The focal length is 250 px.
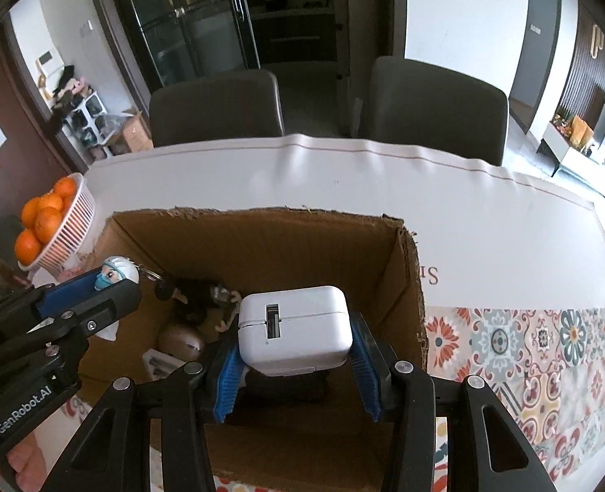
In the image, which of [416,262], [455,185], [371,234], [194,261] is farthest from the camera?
[455,185]

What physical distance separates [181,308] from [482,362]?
356mm

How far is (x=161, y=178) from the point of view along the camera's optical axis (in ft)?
1.41

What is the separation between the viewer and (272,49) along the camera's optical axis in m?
2.35

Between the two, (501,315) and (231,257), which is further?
(501,315)

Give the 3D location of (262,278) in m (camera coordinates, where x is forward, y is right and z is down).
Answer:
(0.230, -0.037, 0.030)

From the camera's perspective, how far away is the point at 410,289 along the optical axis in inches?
5.06

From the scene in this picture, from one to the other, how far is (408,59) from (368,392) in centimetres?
65.4

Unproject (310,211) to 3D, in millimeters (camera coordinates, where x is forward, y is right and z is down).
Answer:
(150, 5, -21)

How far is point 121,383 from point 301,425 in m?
0.20

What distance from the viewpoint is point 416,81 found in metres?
0.45

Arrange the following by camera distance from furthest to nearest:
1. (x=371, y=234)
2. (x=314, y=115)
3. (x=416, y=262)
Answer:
(x=314, y=115)
(x=371, y=234)
(x=416, y=262)

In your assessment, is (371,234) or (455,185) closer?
(371,234)

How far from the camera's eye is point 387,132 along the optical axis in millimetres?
545

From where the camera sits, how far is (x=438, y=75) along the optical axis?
0.42 m

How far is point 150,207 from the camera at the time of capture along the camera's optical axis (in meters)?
0.39

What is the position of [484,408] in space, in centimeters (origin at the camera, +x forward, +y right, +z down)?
(4.9, 5.6, 4.9)

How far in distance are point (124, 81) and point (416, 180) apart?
5.664 ft

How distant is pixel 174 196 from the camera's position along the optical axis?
0.40 meters

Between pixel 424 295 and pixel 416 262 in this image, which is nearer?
pixel 416 262

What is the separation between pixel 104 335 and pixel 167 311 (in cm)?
15.7

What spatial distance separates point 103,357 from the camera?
151 millimetres

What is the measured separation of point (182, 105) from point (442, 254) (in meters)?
0.60
